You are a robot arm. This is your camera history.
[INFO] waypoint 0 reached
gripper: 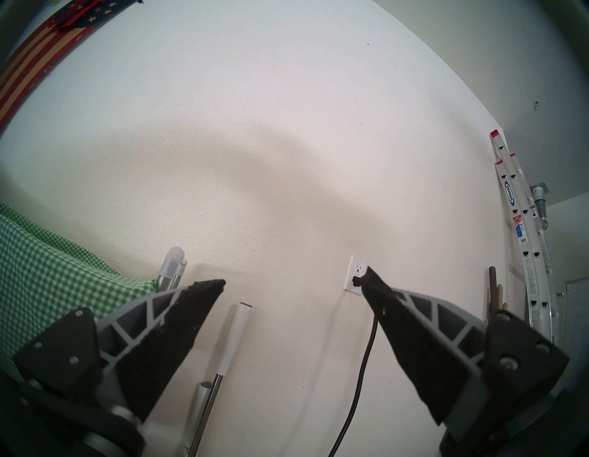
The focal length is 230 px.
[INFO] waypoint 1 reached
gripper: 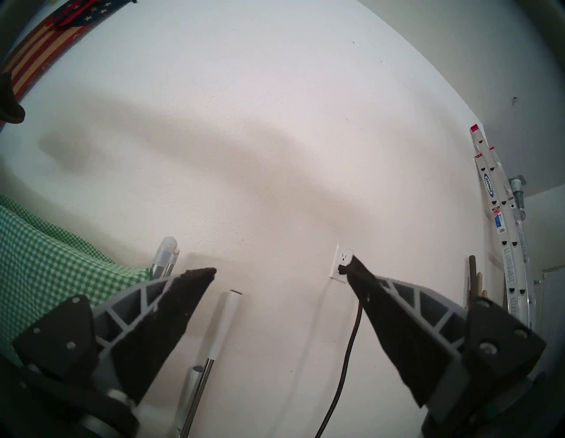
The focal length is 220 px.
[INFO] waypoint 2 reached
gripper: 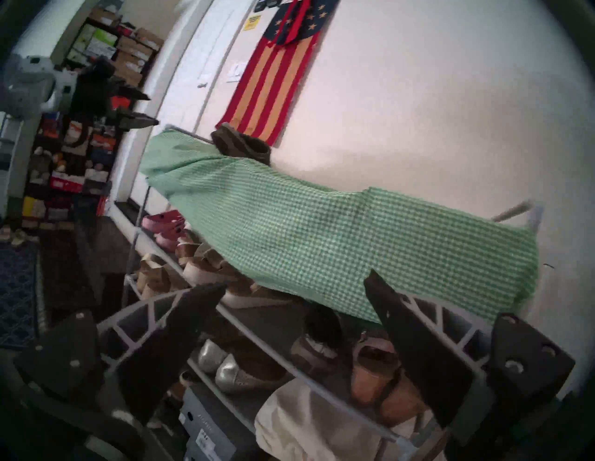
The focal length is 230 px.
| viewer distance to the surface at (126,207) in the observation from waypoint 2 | 159.8 cm |
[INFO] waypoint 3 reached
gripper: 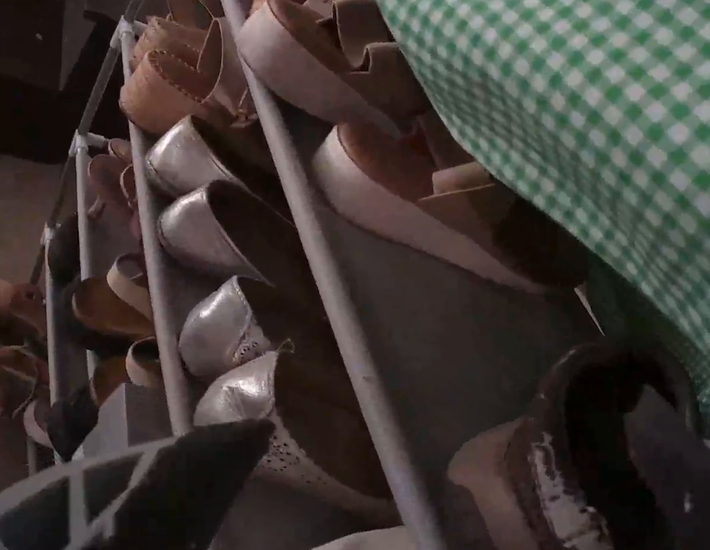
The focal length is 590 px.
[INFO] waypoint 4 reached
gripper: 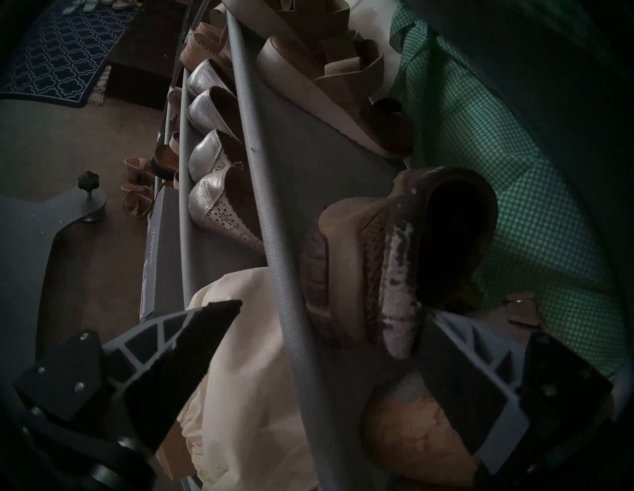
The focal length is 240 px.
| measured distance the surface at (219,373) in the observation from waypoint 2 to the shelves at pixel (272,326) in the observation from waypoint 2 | 14.8 cm |
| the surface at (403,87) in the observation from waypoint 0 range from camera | 108.8 cm |
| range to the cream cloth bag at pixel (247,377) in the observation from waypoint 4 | 16.0 cm |
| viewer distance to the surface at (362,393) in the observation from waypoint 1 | 59.2 cm |
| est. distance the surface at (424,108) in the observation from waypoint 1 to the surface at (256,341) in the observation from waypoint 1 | 154.3 cm |
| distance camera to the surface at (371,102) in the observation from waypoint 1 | 96.8 cm |
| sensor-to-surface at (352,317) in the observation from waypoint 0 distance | 64.1 cm |
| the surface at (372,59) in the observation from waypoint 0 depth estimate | 103.5 cm |
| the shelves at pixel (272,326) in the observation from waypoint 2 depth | 45.6 cm |
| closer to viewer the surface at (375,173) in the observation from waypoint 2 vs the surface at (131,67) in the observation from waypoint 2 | The surface at (375,173) in the observation from waypoint 2 |
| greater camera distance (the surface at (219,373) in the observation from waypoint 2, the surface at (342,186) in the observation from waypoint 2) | The surface at (342,186) in the observation from waypoint 2 |
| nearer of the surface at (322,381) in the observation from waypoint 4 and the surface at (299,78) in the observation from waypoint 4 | The surface at (322,381) in the observation from waypoint 4 |
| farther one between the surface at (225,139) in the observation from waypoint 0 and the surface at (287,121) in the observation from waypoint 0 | The surface at (287,121) in the observation from waypoint 0 |
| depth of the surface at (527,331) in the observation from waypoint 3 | 38.1 cm |
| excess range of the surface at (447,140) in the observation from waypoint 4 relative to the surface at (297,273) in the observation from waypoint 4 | 21.4 cm |
